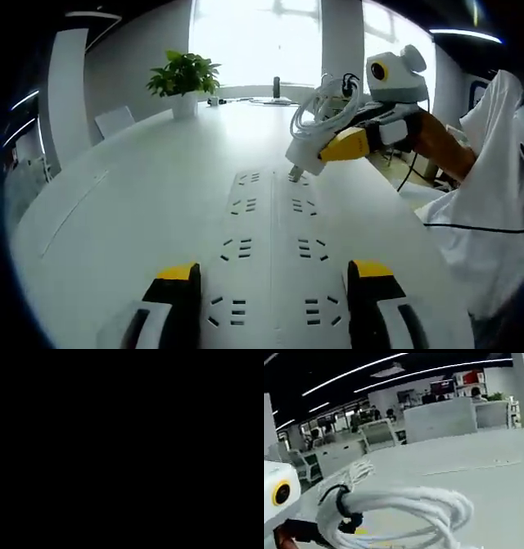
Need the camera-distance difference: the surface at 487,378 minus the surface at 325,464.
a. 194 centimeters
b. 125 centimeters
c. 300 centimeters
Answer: a
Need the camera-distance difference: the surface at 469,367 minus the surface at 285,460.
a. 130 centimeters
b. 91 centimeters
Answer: a
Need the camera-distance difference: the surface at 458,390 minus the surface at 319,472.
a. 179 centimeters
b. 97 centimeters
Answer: a
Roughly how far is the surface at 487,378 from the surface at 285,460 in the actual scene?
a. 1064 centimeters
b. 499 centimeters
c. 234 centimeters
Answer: b
